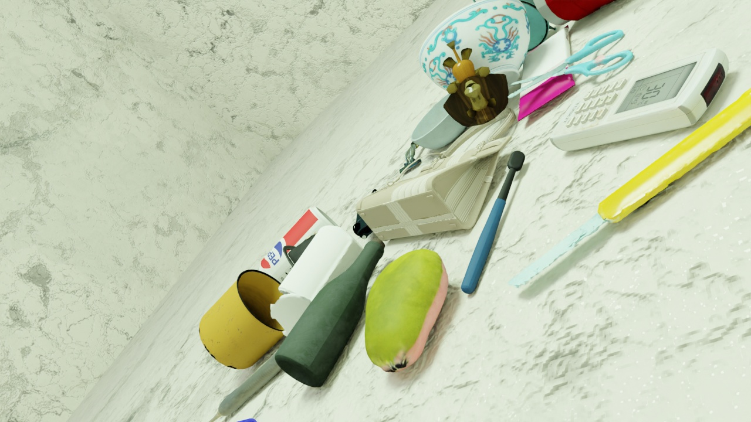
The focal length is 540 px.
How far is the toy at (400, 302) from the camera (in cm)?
44.8
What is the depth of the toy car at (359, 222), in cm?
74.0
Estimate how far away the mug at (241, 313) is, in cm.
72.9
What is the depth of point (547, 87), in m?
0.63
